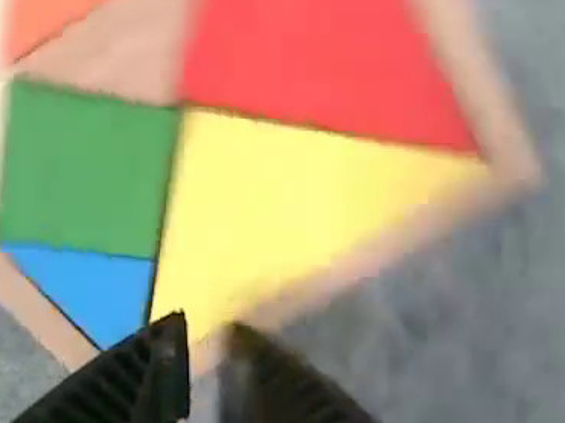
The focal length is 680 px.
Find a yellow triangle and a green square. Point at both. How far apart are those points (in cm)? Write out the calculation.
Yellow triangle: pixel (294, 213), depth ~ 16.0 cm
Green square: pixel (89, 160), depth ~ 14.7 cm
Difference in the image plane ~ 4.6 cm
Depth difference = 16.0 - 14.7 = 1.3 cm
Distance = sqrt(difference in the image plane**2 + depth difference**2) = sqrt(4.6**2 + 1.3**2) = 4.8 cm
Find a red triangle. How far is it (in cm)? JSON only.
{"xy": [325, 32], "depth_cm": 14.1}
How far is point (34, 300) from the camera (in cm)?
16.3
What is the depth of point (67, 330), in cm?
16.8
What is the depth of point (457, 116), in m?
0.15
